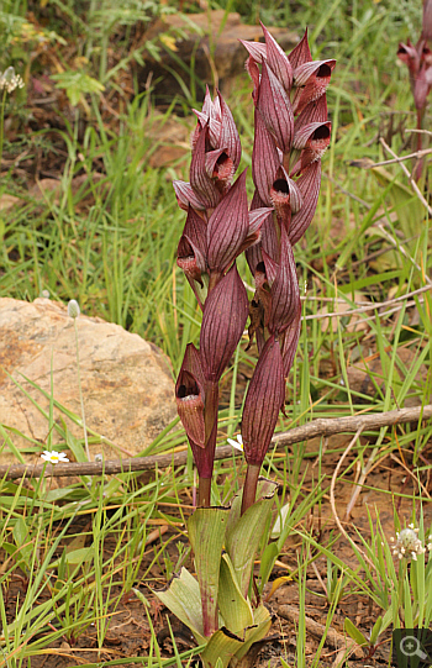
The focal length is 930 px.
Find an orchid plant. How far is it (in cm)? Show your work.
Position in the image: (227, 317)
Opposite edges: (207, 663), (267, 31)
Size in pixels = √((267 - 207)² + (663 - 31)²) = 635 px
True size ≈ 26.5 cm
Distance = focal length · true size / size in pixels = 930 · 26.5 / 635 = 38.8 cm
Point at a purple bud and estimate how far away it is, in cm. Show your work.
Position in the image: (263, 403)
Opposite edges: (252, 463), (274, 337)
Size in pixels = √((274 - 252)² + (463 - 337)²) = 128 px
True size ≈ 5.4 cm
Distance = focal length · true size / size in pixels = 930 · 5.4 / 128 = 39.2 cm
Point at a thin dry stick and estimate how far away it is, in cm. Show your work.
Position in the image: (332, 494)
Opposite edges: (358, 427), (372, 567)
Size in pixels = √((372 - 358)² + (567 - 427)²) = 141 px
True size ≈ 7.6 cm
Distance = focal length · true size / size in pixels = 930 · 7.6 / 141 = 50.1 cm
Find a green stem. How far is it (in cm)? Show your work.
Position in the image: (82, 395)
Opposite edges: (74, 317), (88, 461)
Size in pixels = √((88 - 74)² + (461 - 317)²) = 145 px
True size ≈ 8.1 cm
Distance = focal length · true size / size in pixels = 930 · 8.1 / 145 = 52.0 cm
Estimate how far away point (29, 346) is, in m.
0.599
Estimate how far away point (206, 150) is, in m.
0.378
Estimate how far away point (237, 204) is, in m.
0.371
